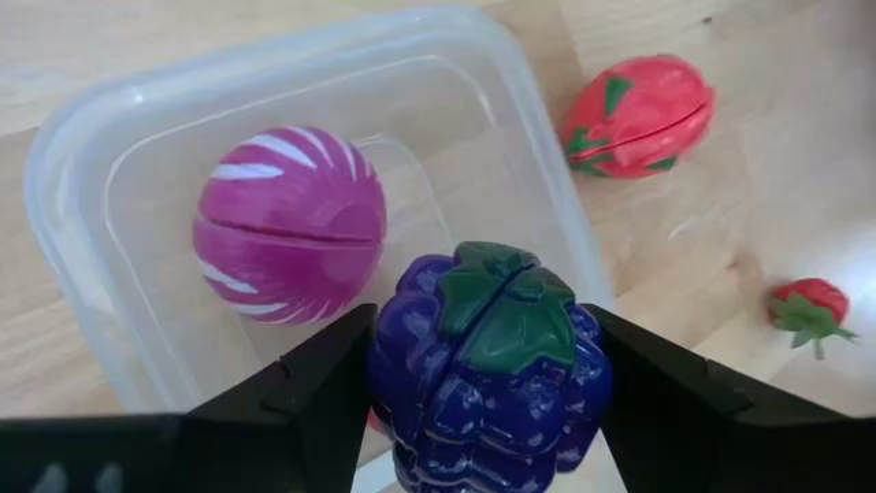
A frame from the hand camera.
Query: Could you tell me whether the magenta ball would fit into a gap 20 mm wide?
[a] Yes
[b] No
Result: [b]
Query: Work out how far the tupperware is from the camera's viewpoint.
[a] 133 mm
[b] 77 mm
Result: [a]
